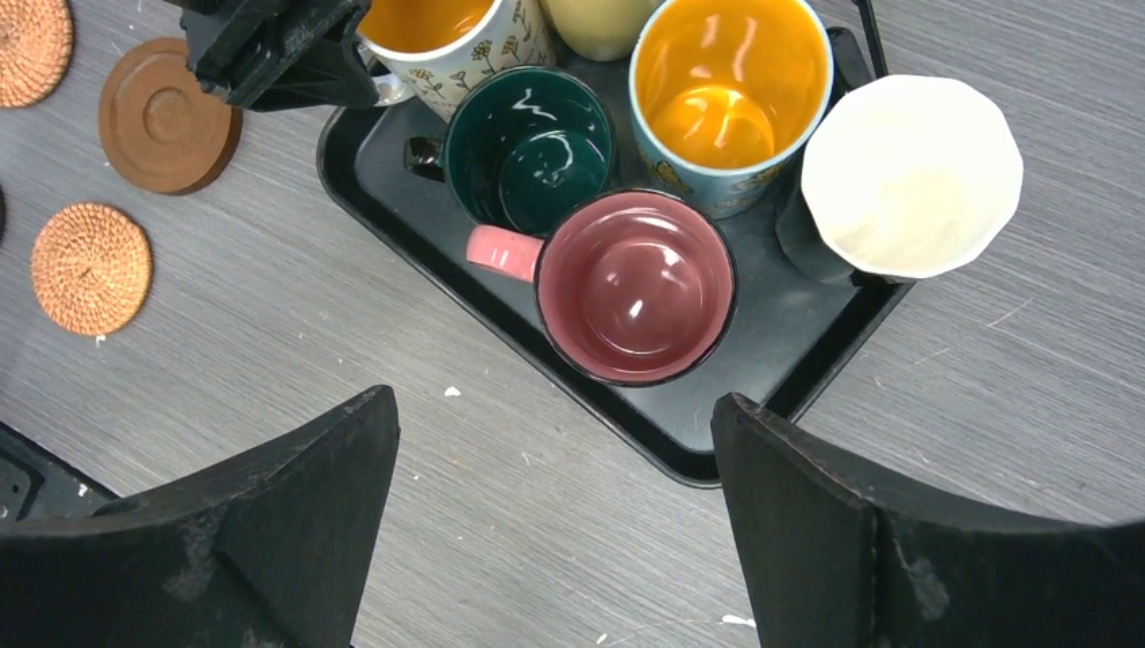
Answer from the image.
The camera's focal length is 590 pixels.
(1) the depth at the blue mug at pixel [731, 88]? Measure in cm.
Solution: Roughly 34.5 centimeters from the viewpoint.
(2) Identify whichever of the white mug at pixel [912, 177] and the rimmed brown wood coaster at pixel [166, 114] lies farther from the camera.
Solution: The rimmed brown wood coaster is the more distant one.
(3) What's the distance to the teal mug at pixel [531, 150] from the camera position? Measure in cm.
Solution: I'd say 36.5 centimeters.
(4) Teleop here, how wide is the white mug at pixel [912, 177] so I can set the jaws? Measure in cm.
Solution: 8.7 centimeters
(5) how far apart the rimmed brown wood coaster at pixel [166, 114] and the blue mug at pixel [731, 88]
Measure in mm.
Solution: Looks like 392 millimeters.
